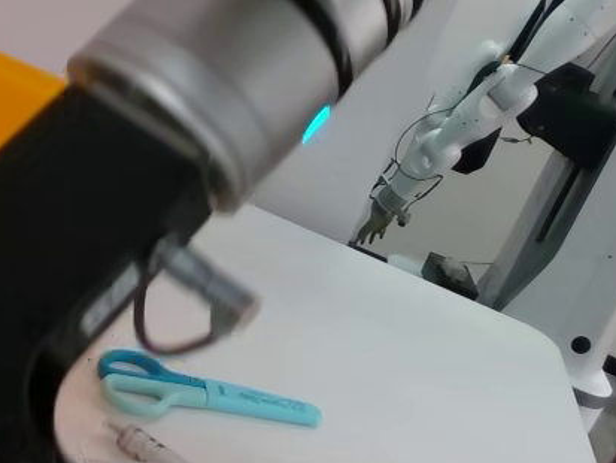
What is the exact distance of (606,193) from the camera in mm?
1990

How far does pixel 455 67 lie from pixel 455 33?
0.096 m

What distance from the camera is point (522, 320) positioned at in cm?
212.0

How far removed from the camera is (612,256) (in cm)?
200.7

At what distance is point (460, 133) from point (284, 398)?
155.4cm

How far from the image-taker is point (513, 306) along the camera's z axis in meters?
2.121

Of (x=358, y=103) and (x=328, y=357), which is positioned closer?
(x=328, y=357)

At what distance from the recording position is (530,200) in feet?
7.219

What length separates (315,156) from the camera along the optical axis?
0.794 m

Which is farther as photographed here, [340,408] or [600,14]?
[600,14]

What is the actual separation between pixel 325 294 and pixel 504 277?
1582 millimetres

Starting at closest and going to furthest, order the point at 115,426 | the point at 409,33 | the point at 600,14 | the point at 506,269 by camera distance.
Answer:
the point at 115,426
the point at 409,33
the point at 600,14
the point at 506,269

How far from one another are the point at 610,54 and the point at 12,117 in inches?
70.10

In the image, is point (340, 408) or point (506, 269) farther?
point (506, 269)

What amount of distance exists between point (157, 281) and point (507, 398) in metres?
0.257

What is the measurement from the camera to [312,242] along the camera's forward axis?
0.763 metres

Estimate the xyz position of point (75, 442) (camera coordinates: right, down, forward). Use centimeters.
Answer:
(-10.3, 9.4, 41.3)

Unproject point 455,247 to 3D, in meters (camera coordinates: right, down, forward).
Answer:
(0.465, 0.050, 2.844)

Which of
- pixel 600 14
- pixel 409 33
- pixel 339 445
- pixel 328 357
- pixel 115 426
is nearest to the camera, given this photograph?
pixel 115 426

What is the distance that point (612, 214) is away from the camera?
1.991 meters

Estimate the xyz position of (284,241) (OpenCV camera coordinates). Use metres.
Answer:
(-0.019, 0.008, 0.740)

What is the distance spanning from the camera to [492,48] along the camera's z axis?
218.7 cm

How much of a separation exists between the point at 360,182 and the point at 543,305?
1411mm
